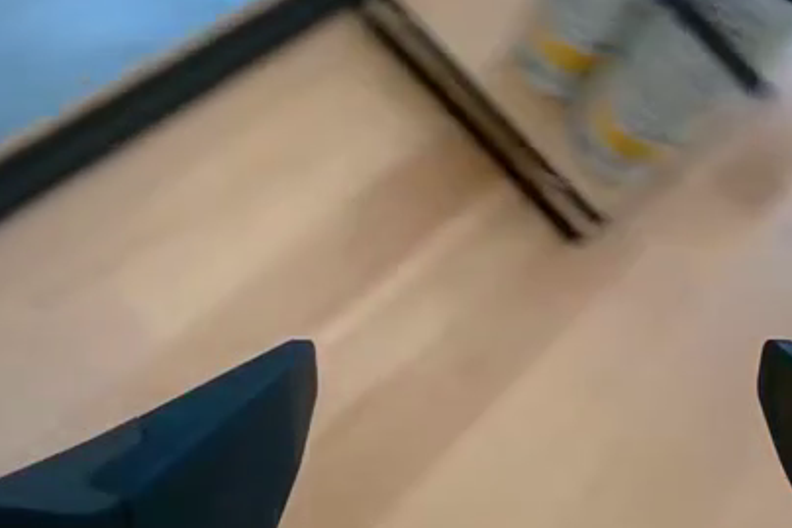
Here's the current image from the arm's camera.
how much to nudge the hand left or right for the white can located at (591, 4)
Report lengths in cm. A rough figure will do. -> 4 centimeters to the right
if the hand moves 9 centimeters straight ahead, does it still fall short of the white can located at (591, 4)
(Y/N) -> Y
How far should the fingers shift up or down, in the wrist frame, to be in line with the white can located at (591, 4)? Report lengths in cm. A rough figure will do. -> 6 centimeters up
